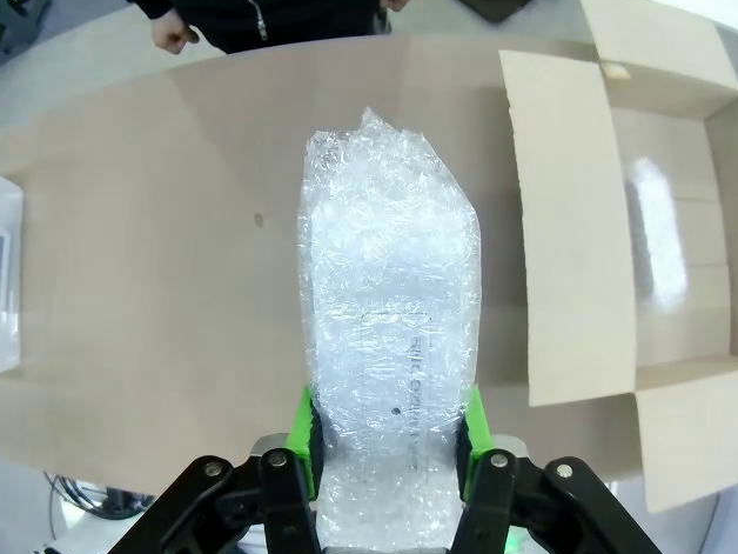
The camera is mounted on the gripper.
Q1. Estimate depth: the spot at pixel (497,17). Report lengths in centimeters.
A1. ~137.7 centimeters

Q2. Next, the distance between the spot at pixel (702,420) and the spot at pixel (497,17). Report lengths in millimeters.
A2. ~1556 millimeters

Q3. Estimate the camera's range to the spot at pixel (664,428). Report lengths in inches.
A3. ~13.3 inches

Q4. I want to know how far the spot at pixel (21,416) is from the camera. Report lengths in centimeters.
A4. ~49.9 centimeters

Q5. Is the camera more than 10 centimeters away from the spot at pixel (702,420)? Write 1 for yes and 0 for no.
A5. 1

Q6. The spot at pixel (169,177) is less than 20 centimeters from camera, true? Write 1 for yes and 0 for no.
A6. 0

